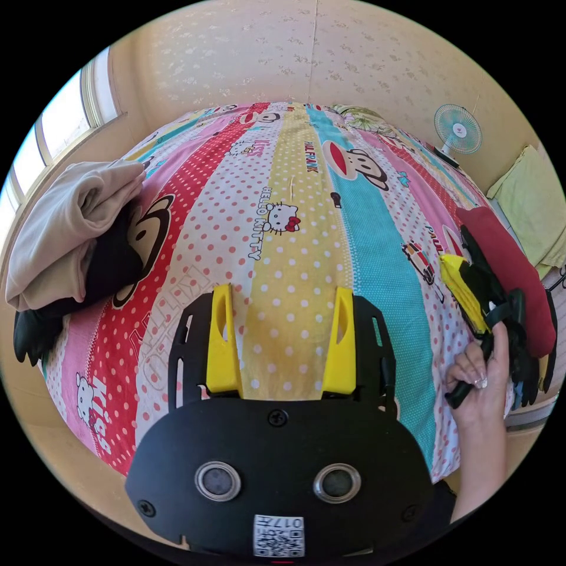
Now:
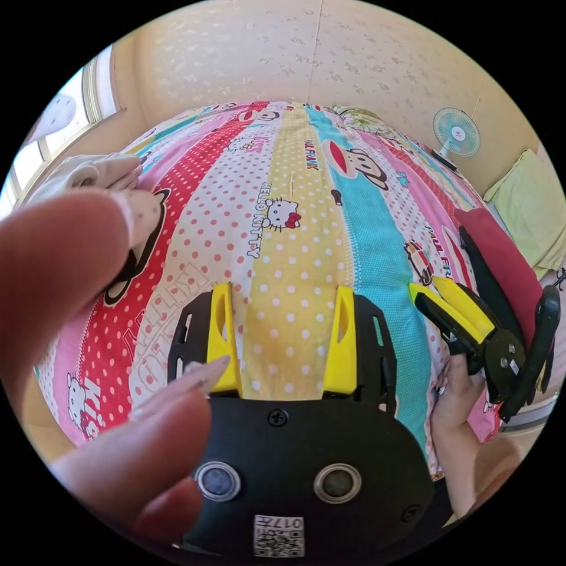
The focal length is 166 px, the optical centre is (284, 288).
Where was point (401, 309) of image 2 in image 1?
[401, 310]
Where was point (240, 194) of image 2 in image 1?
[242, 199]
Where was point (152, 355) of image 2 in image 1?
[156, 354]
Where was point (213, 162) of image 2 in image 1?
[215, 167]
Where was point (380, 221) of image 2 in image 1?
[380, 222]
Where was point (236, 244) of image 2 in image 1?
[238, 247]
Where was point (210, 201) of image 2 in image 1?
[213, 206]
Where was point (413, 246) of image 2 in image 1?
[411, 248]
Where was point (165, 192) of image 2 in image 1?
[169, 198]
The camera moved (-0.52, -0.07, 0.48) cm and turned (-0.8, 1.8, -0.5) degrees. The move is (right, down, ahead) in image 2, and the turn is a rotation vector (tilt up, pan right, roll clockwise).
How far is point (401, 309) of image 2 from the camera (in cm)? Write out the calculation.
In image 1: (401, 310)
Lens distortion: too large to triangulate
Estimated depth ≈ 15.3 cm
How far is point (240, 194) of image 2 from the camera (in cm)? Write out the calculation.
In image 1: (242, 199)
Lens distortion: too large to triangulate
Estimated depth ≈ 19.7 cm
